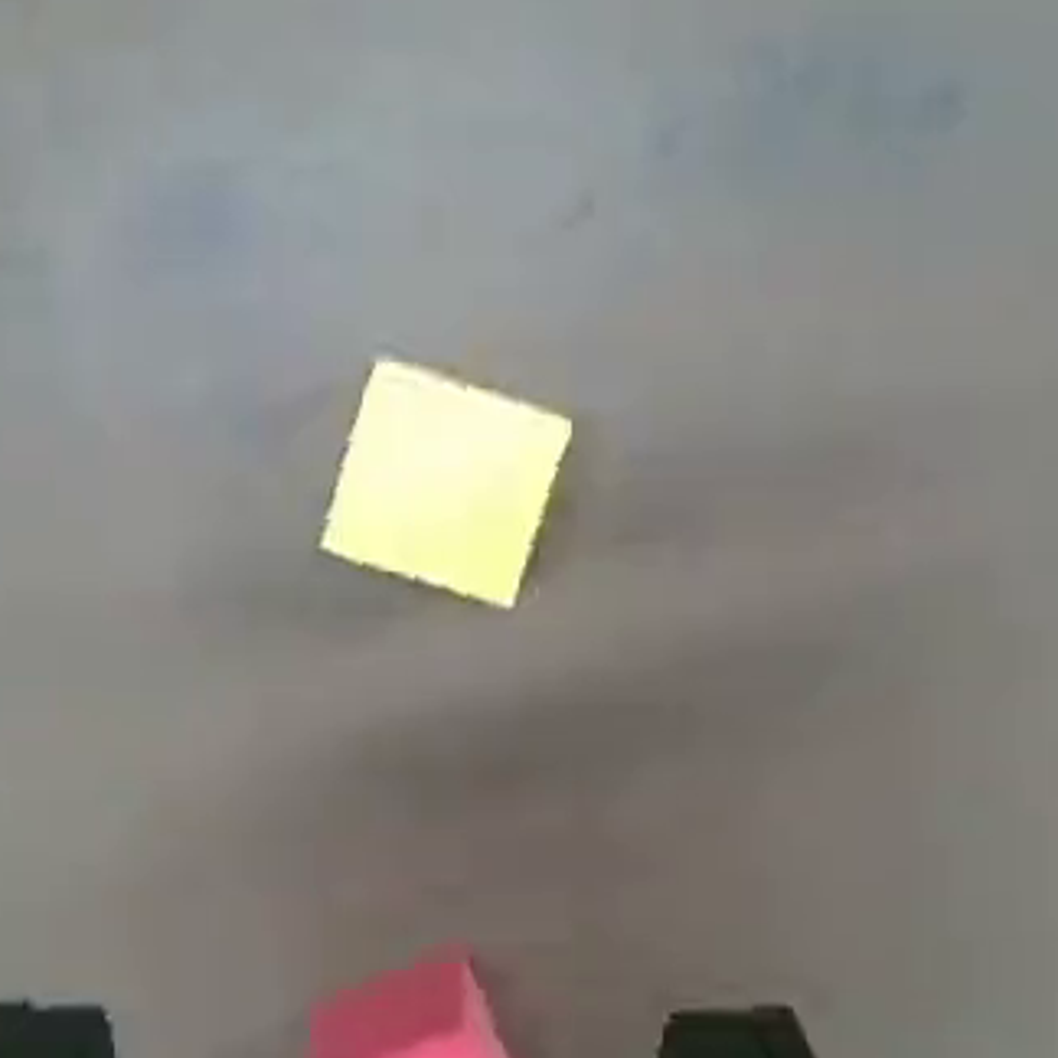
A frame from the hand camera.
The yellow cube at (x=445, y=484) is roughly 6 centimetres across.
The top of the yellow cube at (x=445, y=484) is 6 centimetres above the table.
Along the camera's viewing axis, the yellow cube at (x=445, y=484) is 39 centimetres out.
